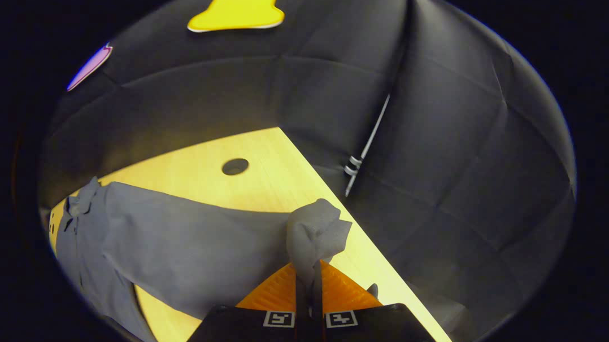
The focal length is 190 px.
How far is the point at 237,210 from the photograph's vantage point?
9.26 inches

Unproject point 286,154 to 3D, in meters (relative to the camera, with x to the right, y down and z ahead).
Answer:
(-0.036, -0.038, 0.369)

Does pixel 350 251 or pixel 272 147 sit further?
pixel 272 147

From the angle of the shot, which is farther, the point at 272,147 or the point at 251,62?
the point at 272,147

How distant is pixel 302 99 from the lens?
0.412m

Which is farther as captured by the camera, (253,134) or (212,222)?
(253,134)

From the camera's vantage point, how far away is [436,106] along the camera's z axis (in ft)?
0.936

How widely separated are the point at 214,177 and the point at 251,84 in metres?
0.225

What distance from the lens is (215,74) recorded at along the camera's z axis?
266mm

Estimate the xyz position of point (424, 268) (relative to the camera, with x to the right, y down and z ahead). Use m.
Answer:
(0.404, 0.358, 0.421)

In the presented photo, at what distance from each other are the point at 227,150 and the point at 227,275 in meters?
0.293

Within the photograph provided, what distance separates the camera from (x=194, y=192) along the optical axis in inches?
10.46

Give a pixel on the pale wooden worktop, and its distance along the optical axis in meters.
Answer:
(261, 187), 0.288 meters

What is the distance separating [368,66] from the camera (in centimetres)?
34.5

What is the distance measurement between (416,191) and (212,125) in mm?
519

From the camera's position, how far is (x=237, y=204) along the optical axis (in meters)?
0.254

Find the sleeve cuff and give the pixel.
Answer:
(314, 235)

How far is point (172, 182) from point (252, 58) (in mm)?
307

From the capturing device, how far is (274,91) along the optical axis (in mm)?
368
